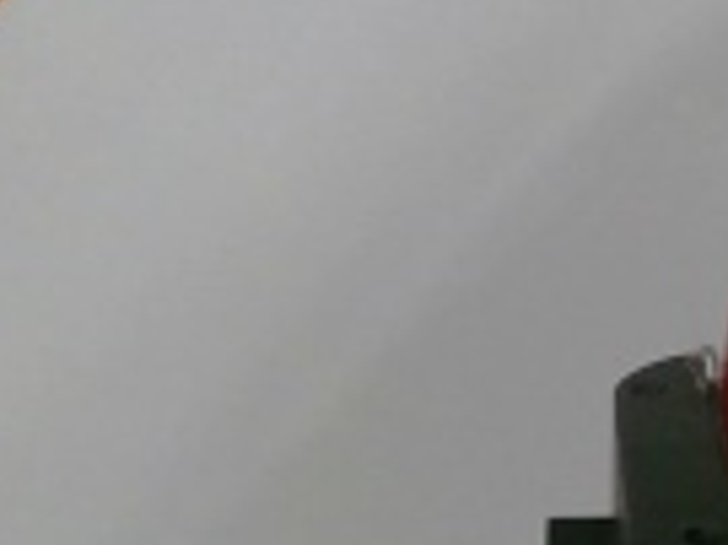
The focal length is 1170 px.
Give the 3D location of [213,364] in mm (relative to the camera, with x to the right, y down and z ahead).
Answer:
(-40, 26, 334)

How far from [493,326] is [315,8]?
0.17 m

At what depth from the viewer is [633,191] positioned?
1.319ft

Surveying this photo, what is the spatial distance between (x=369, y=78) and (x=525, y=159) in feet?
0.22

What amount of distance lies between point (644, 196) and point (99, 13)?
209 millimetres

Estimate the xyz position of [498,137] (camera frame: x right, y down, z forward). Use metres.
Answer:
(0.049, -0.047, 0.419)

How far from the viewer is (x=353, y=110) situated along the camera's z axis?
0.43m

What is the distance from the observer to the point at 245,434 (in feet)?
1.03

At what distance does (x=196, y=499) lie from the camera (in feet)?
0.98

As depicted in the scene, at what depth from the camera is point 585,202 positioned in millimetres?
396

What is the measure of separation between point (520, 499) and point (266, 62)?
0.681 ft

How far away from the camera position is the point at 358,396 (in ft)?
1.07

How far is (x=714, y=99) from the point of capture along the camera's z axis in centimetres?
43.0

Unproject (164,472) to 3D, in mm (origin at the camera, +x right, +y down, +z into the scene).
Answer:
(-48, 50, 304)

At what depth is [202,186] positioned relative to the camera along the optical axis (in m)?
0.39

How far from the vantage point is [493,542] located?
29.0cm

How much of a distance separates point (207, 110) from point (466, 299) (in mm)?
121
